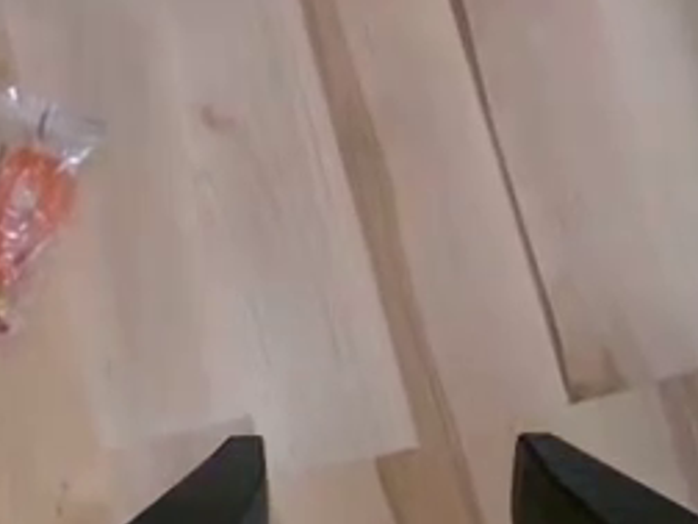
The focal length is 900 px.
Along the camera's viewing axis, the surface at (26, 386) is 0.253 metres out.
From the viewpoint of this photo, the surface at (519, 256) is 0.261 metres away.
In this image, the depth of the surface at (159, 212) is roughly 0.264 metres.
The depth gap between the surface at (560, 492) and the farther surface at (272, 103) is 0.179 metres.
The camera's distance to the surface at (566, 273) comes out to 0.260 metres.
The surface at (447, 364) is at a depth of 0.255 metres.
